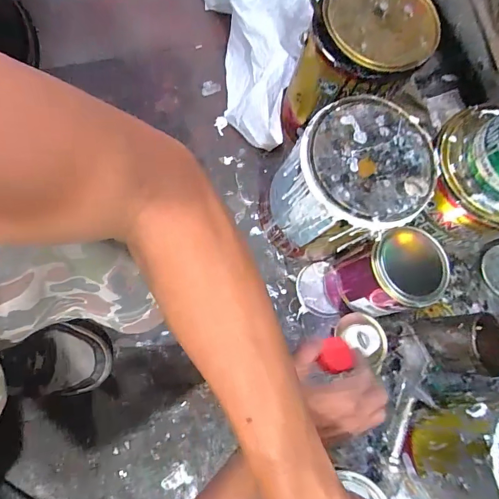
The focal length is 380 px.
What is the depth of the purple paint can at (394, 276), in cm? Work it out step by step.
Edge pixels: (323, 285), (448, 260)
Physical span ~ 18.0 cm
Span in pixels = sqrt((448 - 323)**2 + (285 - 260)**2) = 127 px
Depth = focal length * physical span / span in pixels = 380 * 18.0 / 127 = 53.9 cm
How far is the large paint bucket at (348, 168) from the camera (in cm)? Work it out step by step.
Edge pixels: (272, 178), (437, 178)
Physical span ~ 23.2 cm
Span in pixels = 437 - 272 = 165 px
Depth = focal length * physical span / span in pixels = 380 * 23.2 / 165 = 53.4 cm
